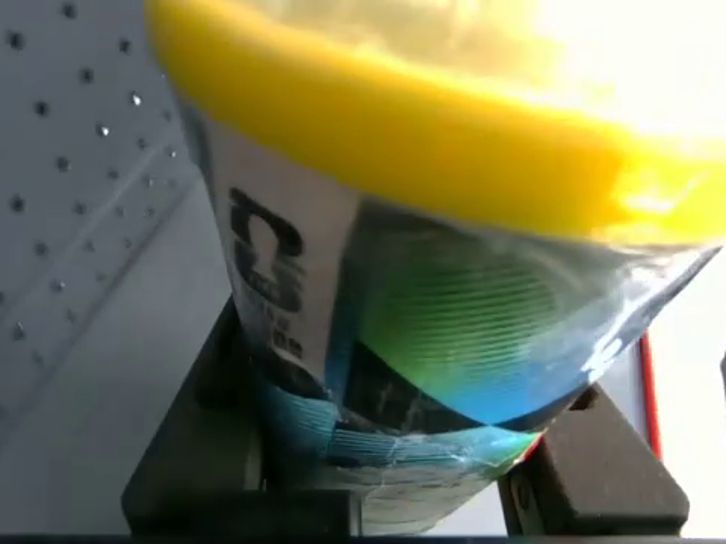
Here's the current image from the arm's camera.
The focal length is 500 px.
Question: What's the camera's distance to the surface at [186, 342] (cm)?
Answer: about 25.1 cm

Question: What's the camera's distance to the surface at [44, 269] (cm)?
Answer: about 21.4 cm

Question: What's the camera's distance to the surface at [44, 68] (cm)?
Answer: about 18.7 cm

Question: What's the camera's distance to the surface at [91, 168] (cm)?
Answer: about 23.0 cm

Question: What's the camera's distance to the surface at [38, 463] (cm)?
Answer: about 20.3 cm

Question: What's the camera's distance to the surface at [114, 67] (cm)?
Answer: about 22.8 cm

